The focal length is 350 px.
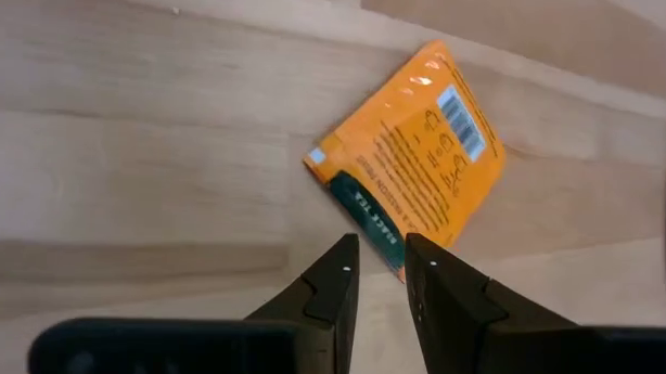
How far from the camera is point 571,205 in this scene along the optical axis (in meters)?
0.181

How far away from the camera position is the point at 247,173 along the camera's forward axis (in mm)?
106

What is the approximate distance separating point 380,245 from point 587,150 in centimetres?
14.2

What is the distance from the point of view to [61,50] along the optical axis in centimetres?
8.5

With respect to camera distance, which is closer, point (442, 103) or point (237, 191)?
point (237, 191)

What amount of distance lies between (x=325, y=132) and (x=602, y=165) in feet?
0.568

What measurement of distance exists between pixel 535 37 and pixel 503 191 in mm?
76

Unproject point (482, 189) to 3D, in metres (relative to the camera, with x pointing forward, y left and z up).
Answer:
(0.146, -0.063, -0.001)

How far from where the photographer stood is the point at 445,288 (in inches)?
2.69

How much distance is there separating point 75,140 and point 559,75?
7.96 inches

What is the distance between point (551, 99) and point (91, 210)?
0.195 meters

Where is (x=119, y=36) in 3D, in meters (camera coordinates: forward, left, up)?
(0.090, 0.055, 0.039)

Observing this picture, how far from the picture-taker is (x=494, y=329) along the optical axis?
0.053 metres

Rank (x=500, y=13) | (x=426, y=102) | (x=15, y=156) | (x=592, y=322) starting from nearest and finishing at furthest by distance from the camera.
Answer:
(x=15, y=156)
(x=426, y=102)
(x=500, y=13)
(x=592, y=322)

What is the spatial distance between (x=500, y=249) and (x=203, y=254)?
12.7 cm

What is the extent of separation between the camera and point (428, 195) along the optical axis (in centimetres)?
13.1

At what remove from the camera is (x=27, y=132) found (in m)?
0.083

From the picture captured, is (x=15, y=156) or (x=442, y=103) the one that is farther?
(x=442, y=103)

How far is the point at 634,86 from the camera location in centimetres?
20.8

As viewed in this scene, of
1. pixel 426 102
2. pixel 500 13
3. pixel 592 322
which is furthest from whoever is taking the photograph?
pixel 592 322

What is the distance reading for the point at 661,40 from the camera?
0.221 meters

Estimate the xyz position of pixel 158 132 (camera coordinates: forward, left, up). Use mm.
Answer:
(95, 47, 15)

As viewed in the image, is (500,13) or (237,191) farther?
(500,13)
